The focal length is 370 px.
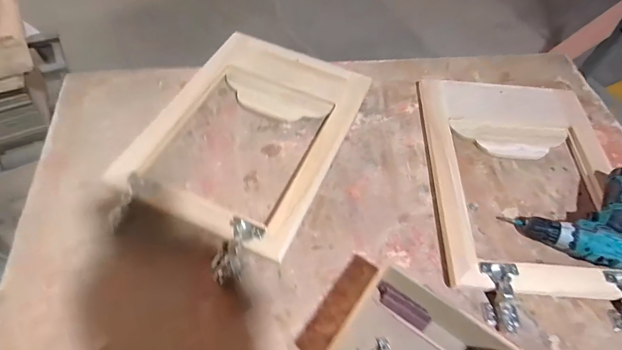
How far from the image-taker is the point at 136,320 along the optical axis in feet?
1.78

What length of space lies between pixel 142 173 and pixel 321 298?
1.265ft

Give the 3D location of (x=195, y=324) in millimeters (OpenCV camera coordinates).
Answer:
(-171, 223, 553)

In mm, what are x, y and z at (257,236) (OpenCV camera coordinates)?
(-89, 101, 612)

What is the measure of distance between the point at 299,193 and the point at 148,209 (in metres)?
0.26

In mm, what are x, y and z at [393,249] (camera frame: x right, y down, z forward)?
(144, 129, 649)

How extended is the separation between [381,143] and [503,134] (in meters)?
0.26

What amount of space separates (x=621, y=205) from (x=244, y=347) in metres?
0.67

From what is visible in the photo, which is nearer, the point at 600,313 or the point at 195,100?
the point at 600,313

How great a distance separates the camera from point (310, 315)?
577mm

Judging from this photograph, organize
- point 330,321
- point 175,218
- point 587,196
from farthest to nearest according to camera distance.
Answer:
point 587,196 → point 175,218 → point 330,321

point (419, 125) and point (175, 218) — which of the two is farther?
point (419, 125)

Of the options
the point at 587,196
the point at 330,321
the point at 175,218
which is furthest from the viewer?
the point at 587,196

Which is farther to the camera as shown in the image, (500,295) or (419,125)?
(419,125)

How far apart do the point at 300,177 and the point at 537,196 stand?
465 mm

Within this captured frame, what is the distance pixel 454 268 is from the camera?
62.3cm

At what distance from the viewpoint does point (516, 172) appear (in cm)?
75.5

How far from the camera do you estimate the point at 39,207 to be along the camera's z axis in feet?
2.09

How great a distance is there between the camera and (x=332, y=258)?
630 millimetres

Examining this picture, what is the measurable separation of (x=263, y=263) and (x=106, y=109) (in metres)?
0.47

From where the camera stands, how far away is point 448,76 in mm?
898

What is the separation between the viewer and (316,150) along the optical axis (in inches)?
27.90

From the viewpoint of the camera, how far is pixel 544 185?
0.75 metres
